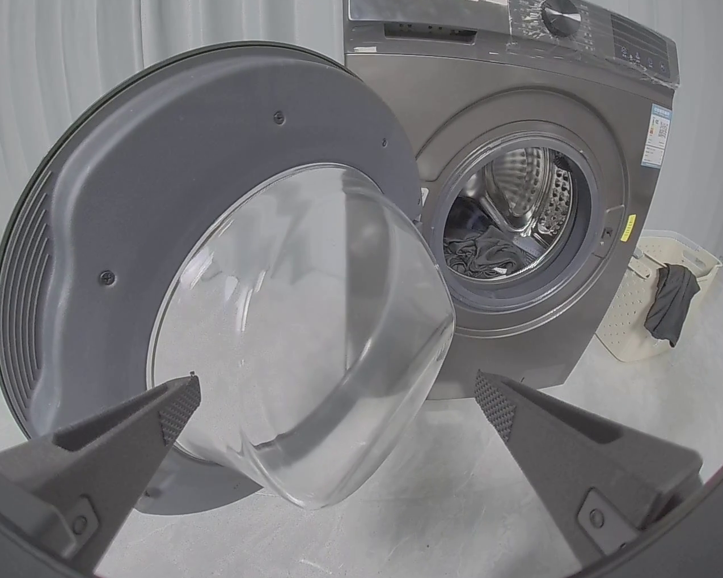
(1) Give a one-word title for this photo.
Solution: Laundry
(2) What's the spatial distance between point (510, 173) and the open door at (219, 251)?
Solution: Around 75.8cm.
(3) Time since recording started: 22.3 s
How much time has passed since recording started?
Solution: 22.3 s have passed since recording started.
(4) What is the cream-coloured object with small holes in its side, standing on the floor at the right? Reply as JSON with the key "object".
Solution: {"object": "basket"}
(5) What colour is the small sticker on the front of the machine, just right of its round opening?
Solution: The small sticker is yellow.
